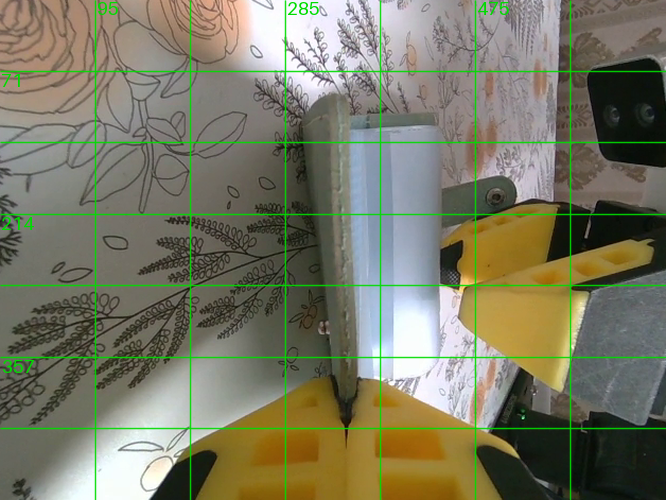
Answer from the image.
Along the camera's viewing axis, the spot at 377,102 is 0.171 m out.
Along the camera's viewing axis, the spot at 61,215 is 0.080 m out.
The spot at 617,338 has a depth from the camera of 0.124 m.
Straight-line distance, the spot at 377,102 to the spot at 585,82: 0.526 m.
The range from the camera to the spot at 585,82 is 0.551 m.
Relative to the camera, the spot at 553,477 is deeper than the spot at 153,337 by 0.276 m.
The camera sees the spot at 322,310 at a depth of 0.152 m.
